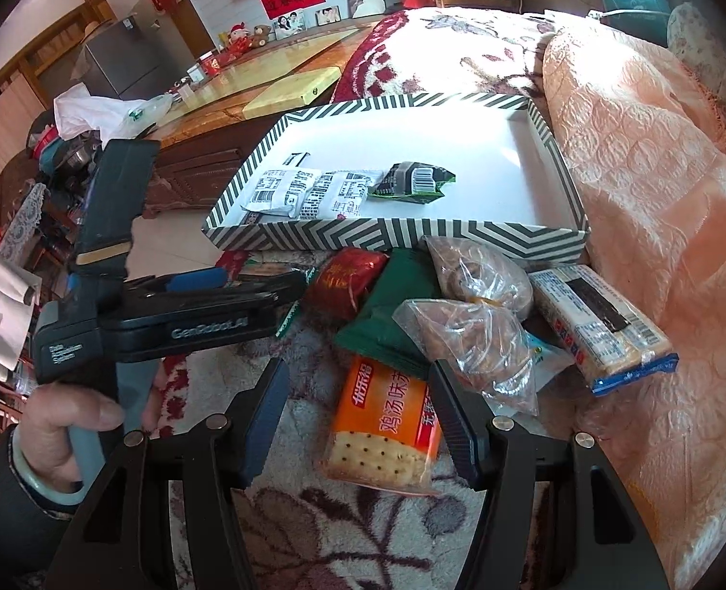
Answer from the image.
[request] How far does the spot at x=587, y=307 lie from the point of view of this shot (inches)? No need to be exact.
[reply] Approximately 5 inches.
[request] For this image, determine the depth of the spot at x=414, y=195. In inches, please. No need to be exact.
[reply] 9 inches, roughly.
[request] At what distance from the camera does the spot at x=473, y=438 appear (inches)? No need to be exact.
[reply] Roughly 3 inches.
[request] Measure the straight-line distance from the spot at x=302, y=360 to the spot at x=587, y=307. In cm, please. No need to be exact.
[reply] I'd say 18 centimetres.
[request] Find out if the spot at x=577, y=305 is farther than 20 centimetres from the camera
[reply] no
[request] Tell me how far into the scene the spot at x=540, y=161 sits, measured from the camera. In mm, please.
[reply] 233 millimetres from the camera.
